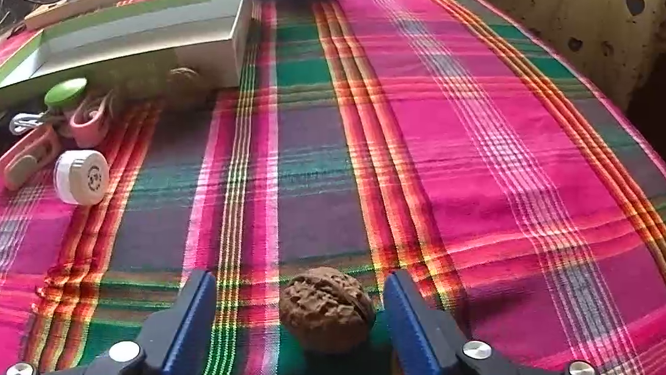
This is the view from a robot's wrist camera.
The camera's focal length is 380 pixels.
Looking from the camera, should the label 'the jar is on the right of the brown walnut' be rejected?
yes
Rotate this picture by 180°. Which side is the brown walnut on relative to the jar, right or left?
left
Adding atmospheric haze in post, where far objects fade toward gray, which of the brown walnut or the jar would keep more of its original color?
the brown walnut
